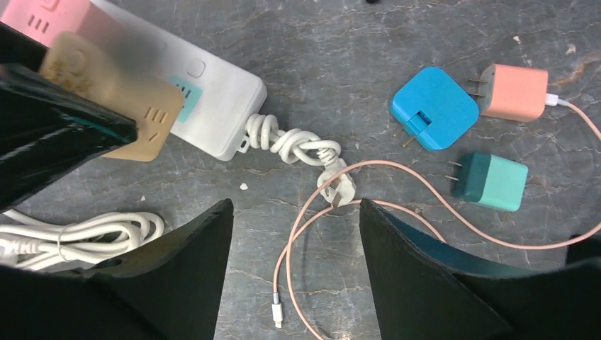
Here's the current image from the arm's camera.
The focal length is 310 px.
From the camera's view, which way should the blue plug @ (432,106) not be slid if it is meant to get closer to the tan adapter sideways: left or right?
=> Right.
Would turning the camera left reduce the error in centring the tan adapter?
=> Yes.
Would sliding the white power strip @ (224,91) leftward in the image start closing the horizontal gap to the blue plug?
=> No.
